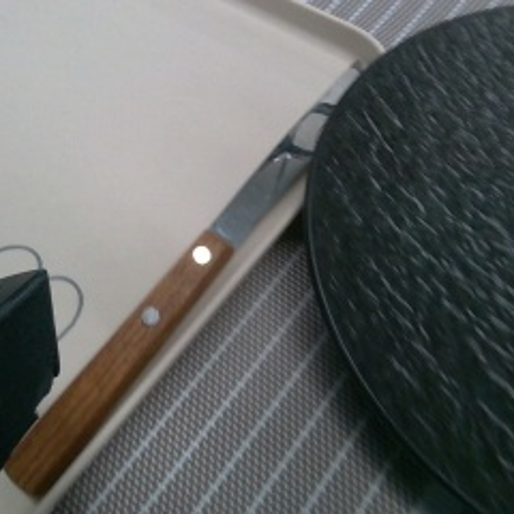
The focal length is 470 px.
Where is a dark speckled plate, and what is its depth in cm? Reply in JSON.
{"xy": [504, 159], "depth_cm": 17.3}
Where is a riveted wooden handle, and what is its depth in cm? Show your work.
Pixel: (73, 420)
Edges: (18, 485), (222, 240)
Span in the image = sqrt((222 - 18)^2 + (485 - 240)^2) = 319 px
Actual span: about 10.1 cm
Distance from the camera = focal length * actual span / span in the image = 470 * 10.1 / 319 = 14.9 cm
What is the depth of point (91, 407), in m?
0.147
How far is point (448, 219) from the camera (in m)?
0.163
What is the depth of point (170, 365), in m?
0.158
